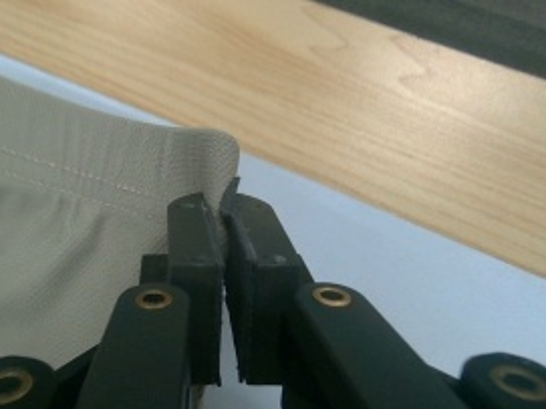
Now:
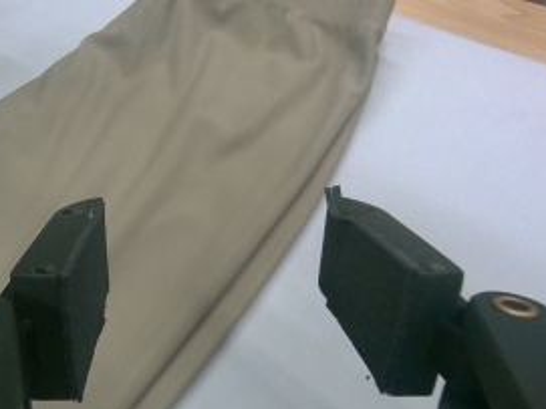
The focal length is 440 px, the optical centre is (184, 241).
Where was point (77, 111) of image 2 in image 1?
out of view
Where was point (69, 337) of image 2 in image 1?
on the gripper
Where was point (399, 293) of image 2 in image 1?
on the gripper
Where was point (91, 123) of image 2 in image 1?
out of view
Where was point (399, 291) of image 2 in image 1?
on the gripper
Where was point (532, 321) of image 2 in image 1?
on the gripper
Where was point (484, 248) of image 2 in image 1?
out of view
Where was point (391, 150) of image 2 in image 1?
out of view
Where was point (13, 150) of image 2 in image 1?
out of view
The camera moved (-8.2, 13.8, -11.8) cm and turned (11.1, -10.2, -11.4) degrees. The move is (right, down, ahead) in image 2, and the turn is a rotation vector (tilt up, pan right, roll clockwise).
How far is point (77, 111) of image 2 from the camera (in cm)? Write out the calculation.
Match in image 1: out of view, so can't triangulate
Depth ≈ 22.9 cm
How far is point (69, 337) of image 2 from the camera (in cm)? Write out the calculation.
Match in image 1: it moves with the camera, so can't triangulate
Depth ≈ 7.4 cm
